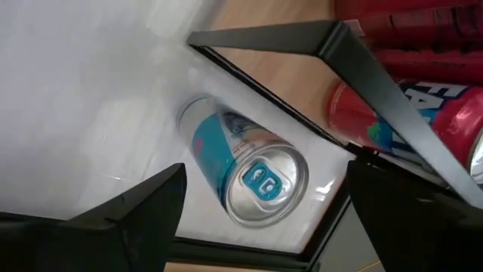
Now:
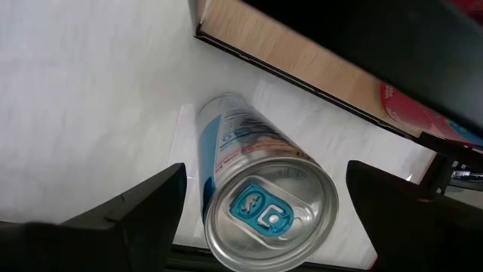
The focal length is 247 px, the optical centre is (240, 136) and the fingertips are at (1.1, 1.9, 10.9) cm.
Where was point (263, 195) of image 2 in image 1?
[265, 170]
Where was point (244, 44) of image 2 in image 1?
[235, 58]
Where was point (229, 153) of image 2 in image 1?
[240, 140]
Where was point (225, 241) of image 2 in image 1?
[235, 207]
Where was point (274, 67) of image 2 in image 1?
[254, 80]
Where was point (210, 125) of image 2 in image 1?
[205, 123]
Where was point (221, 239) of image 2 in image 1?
[233, 203]
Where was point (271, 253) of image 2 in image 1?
[263, 215]
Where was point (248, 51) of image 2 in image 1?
[237, 64]
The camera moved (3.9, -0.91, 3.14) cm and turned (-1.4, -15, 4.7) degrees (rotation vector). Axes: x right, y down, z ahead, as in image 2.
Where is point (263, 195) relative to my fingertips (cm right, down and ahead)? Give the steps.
In image 1: (265, 170)
Lens distortion: small
Corrected for the turn = (265, 170) rotated by (1.4, 15, -4.7) degrees = (336, 161)
Disparity in x = 336 - 263 = 73 px
Pixels from centre = 336 - 240 = 96 px
Depth = (focal length × move right - pixels from centre × move ahead) / disparity = (247 × 3.9 - 96 × 3.14) / 73 = (963.3 - 301.44) / 73 = 661.86 / 73 = 9.1 cm
Right of the camera = (x - centre x) × depth / focal length = (263 - 240) × 9.1 / 247 = 0.8 cm
Down from the camera = (y - centre y) × depth / focal length = (195 - 136) × 9.1 / 247 = 2.2 cm
From the fingertips = (right, down, depth) - fingertips = (0.8, 2.2, 9.1) - (1.1, 1.9, 10.9) = (-0.3, 0.3, -1.8) cm
Between the fingers? yes
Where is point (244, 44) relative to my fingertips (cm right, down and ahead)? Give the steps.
In image 1: (235, 58)
Lens distortion: small
Corrected for the turn = (235, 58) rotated by (1.4, 15, -4.7) degrees = (294, 47)
Disparity in x = 294 - 244 = 50 px
Pixels from centre = 294 - 240 = 54 px
Depth = (focal length × move right - pixels from centre × move ahead) / disparity = (247 × 3.9 - 54 × 3.14) / 50 = (963.3 - 169.56) / 50 = 793.74 / 50 = 15.9 cm
Right of the camera = (x - centre x) × depth / focal length = (244 - 240) × 15.9 / 247 = 0.3 cm
Down from the camera = (y - centre y) × depth / focal length = (44 - 136) × 15.9 / 247 = -5.9 cm
From the fingertips = (right, down, depth) - fingertips = (0.3, -5.9, 15.9) - (1.1, 1.9, 10.9) = (-0.8, -7.8, 5.0) cm
Between the fingers? no
